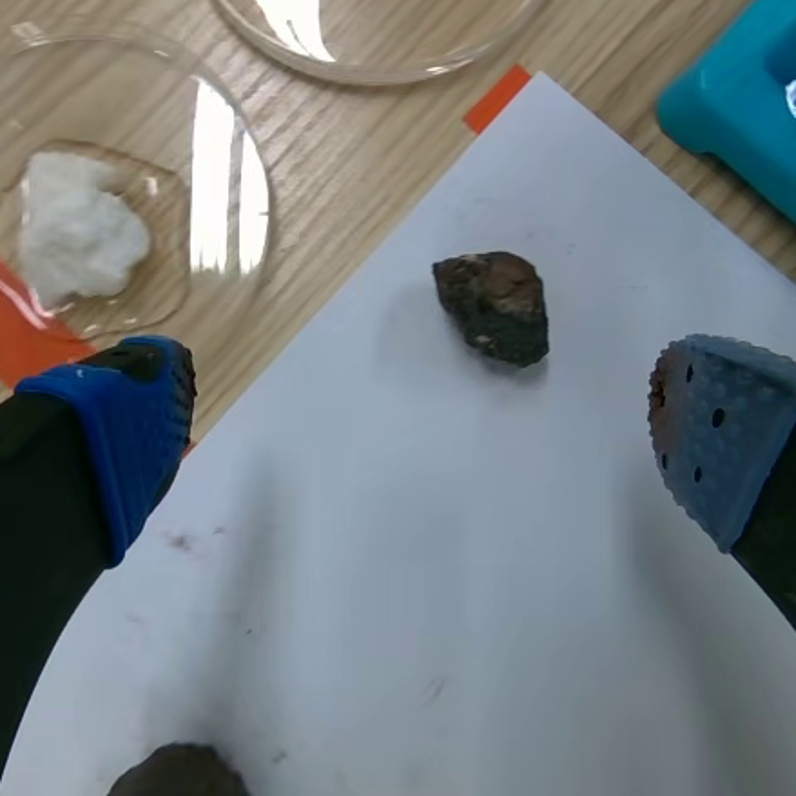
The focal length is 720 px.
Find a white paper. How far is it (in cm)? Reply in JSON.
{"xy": [503, 615], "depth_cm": 15.3}
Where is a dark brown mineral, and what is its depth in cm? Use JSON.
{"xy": [494, 307], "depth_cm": 14.0}
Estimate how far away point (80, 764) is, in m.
0.152
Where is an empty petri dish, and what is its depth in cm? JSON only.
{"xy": [503, 19], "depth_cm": 16.7}
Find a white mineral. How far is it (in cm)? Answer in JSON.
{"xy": [82, 240], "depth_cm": 14.9}
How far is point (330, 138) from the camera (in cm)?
16.5
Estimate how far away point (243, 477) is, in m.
0.157
